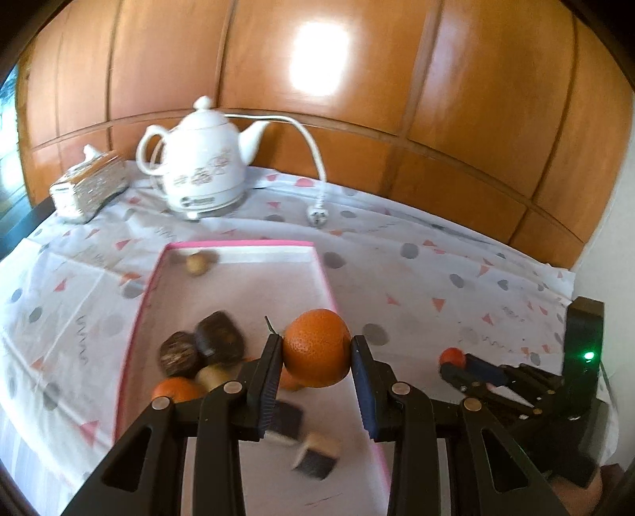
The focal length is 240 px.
Operator: Which one is more in the foreground, the small round fruit near 196,263 or the white electric kettle near 200,166? Tell me briefly.
Robot: Going with the small round fruit.
Operator: What depth does the camera see the surface at 317,372 at? Tell me briefly.
Robot: Roughly 105 mm from the viewpoint.
Operator: Distance of the pink-rimmed tray near 242,249 from the lens? Tell me briefly.
Robot: Estimated at 283 mm.
